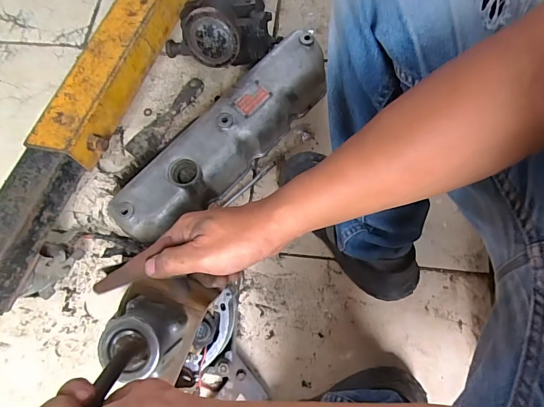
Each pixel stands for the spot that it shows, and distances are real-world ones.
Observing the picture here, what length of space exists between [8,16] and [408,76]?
2.849 ft

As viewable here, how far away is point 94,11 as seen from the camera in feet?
2.64

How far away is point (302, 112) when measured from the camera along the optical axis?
707mm

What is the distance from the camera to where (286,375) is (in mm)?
567

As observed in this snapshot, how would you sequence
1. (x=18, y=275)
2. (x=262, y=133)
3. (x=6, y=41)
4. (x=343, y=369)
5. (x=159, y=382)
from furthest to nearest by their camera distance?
(x=6, y=41), (x=262, y=133), (x=343, y=369), (x=18, y=275), (x=159, y=382)

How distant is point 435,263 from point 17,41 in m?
0.92

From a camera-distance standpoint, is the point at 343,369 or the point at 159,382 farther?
the point at 343,369

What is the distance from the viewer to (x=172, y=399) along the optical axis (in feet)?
0.77

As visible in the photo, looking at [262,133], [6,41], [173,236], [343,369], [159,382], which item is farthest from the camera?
[6,41]

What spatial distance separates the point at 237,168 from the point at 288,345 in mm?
303

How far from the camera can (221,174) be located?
645mm

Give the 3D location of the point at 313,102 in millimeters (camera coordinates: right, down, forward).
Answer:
(78, -193, 715)

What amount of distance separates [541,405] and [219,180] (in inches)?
20.25

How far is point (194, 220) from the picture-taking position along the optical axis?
322 millimetres

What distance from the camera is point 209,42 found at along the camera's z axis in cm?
61.2

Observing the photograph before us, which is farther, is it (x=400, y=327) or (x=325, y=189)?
(x=400, y=327)

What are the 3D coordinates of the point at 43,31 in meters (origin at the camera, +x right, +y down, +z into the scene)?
(-0.473, -0.356, 0.780)

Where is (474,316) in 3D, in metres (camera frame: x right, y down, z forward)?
(0.311, 0.173, 0.576)

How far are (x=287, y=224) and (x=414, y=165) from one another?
109 mm

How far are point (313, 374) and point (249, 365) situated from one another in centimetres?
9.8

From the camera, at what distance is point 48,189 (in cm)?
51.7

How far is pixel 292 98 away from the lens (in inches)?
26.34

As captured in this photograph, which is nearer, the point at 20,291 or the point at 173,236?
the point at 173,236
